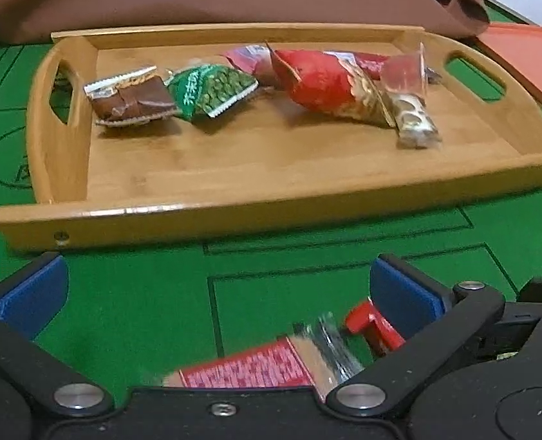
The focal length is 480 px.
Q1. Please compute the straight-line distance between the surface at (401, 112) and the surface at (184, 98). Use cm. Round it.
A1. Around 15cm

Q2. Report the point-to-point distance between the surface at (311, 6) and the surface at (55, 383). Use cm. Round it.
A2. Around 47cm

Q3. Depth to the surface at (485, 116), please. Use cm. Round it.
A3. Around 35cm

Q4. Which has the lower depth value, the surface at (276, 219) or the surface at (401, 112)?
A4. The surface at (276, 219)

